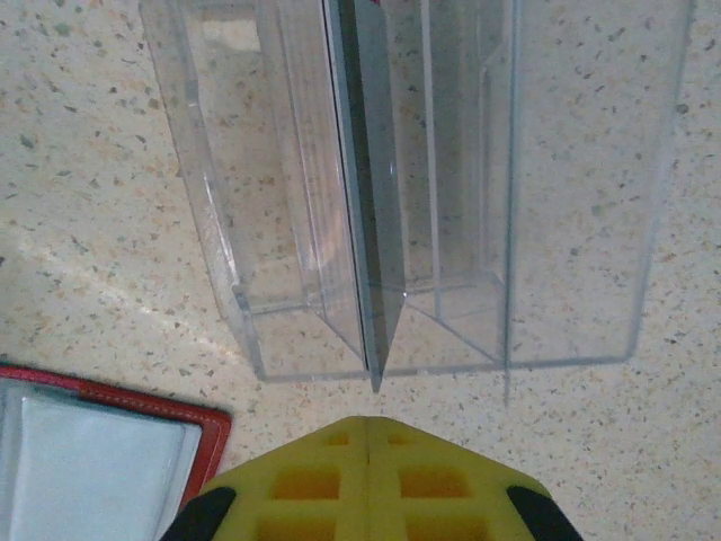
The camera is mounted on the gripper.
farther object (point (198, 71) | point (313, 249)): point (313, 249)
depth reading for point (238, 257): 16 cm
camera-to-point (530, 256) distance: 17 cm
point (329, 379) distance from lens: 18 cm
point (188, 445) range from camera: 18 cm
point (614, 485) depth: 23 cm
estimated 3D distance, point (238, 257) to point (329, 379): 6 cm
